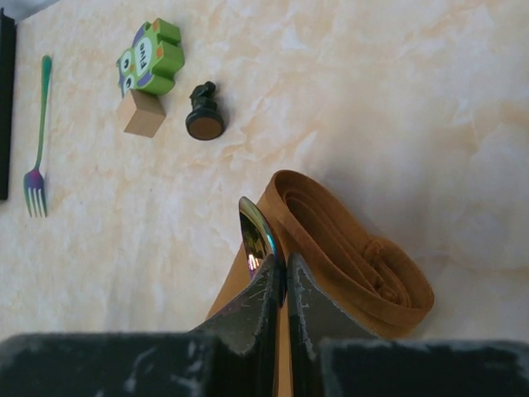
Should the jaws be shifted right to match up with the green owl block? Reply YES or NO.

NO

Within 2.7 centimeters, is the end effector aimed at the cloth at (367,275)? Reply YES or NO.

NO

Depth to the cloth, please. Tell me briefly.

Approximately 16.1 centimeters.

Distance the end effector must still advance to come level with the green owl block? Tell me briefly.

Something like 19.1 centimeters.

